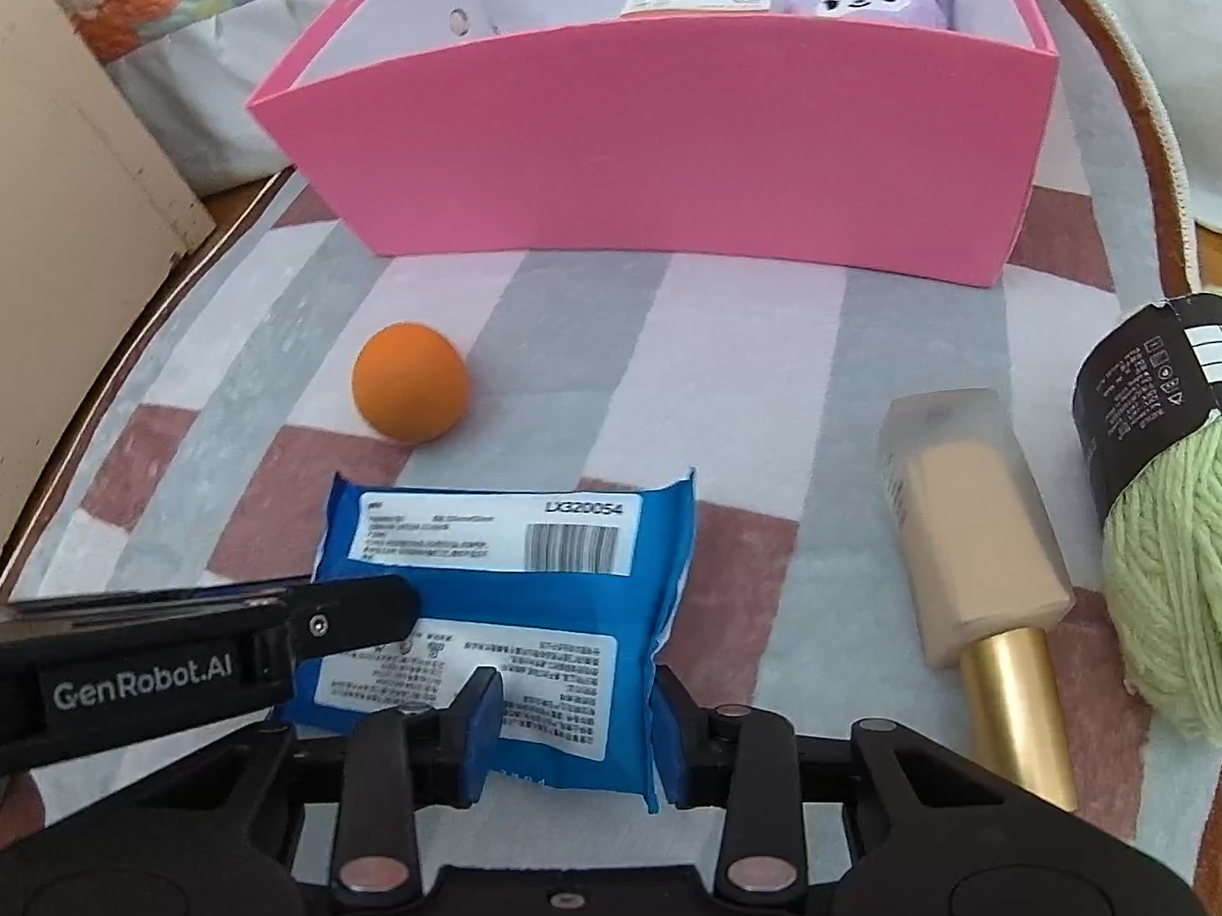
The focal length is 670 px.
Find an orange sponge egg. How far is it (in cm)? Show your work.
Location: (409, 381)
Endpoints: (368, 426), (451, 343)
Size in the image = √((451 − 368)² + (426 − 343)²) = 117 px
Physical size ≈ 3.8 cm
Distance = focal length × physical size ÷ size in the image = 670 × 3.8 ÷ 117 = 21.8 cm
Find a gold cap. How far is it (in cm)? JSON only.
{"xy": [1020, 711], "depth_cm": 11.9}
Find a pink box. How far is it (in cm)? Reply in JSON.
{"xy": [663, 145], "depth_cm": 18.7}
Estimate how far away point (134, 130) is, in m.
0.304
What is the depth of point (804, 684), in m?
0.160
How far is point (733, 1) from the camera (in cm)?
24.7
